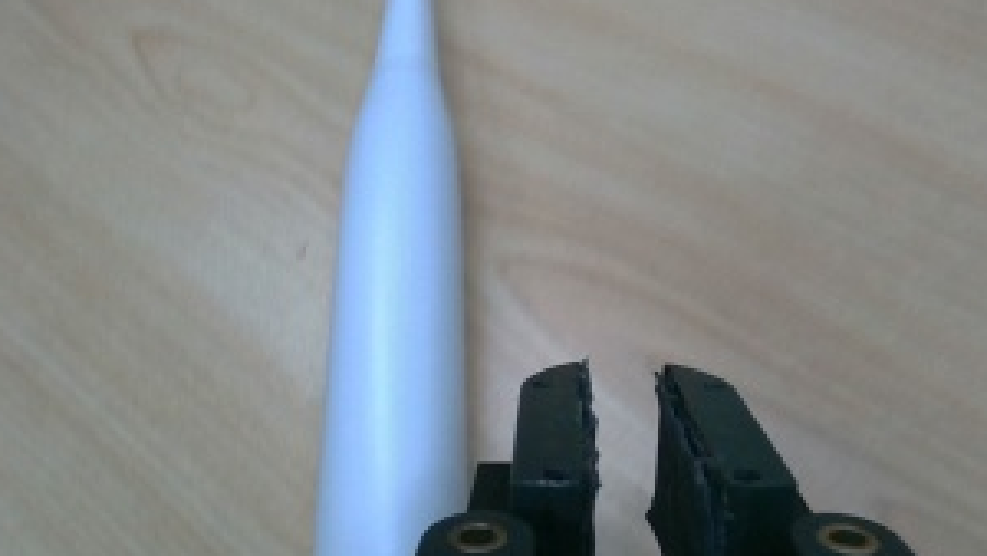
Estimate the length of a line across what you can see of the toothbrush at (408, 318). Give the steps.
Actual size ~ 2.5 cm
Endpoints: (334, 313), (461, 322)
Size in the image = sqrt((461 - 334)**2 + (322 - 313)**2) = 127 px
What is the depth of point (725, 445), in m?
0.08
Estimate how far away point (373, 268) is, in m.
0.14
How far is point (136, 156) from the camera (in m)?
0.17
